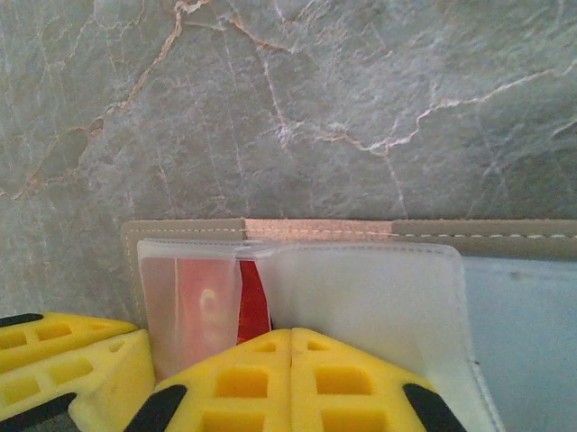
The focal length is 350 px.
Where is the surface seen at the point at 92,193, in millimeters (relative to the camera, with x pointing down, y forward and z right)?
(-8, 145, -83)

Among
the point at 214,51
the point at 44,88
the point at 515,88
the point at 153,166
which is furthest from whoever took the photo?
the point at 44,88

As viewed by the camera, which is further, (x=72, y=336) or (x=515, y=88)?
(x=72, y=336)

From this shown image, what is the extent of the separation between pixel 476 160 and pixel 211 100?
0.073m

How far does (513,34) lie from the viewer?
0.063 metres

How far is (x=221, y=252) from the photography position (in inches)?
4.14

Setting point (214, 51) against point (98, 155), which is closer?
point (214, 51)

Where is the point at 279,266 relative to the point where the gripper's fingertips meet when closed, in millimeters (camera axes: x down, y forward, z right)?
(-21, 2, -4)

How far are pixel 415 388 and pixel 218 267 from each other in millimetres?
64

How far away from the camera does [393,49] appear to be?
7.5cm

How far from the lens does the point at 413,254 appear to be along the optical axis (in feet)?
0.252

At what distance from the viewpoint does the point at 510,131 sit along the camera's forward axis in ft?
0.215

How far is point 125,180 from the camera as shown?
131 mm

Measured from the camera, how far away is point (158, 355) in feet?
0.421

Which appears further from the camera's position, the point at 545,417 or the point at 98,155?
the point at 98,155

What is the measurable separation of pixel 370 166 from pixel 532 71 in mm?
34

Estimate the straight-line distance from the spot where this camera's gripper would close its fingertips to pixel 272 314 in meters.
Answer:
0.010

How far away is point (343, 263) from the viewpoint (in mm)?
85

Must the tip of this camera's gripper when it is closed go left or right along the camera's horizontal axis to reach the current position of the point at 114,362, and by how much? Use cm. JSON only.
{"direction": "left", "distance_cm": 5.4}

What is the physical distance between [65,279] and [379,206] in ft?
0.521

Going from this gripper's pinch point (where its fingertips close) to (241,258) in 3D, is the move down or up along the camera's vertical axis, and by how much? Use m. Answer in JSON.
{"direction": "up", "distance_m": 0.022}

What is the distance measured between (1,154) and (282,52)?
0.604 ft

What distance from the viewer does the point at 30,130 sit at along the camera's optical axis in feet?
0.551

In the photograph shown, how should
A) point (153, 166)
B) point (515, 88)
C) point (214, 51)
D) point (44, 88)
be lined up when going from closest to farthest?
point (515, 88), point (214, 51), point (153, 166), point (44, 88)

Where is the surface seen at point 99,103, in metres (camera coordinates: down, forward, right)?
(-0.042, 0.134, -0.074)

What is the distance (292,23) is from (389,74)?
2.9 cm

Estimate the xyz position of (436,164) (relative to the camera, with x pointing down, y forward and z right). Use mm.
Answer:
(-10, 73, 30)
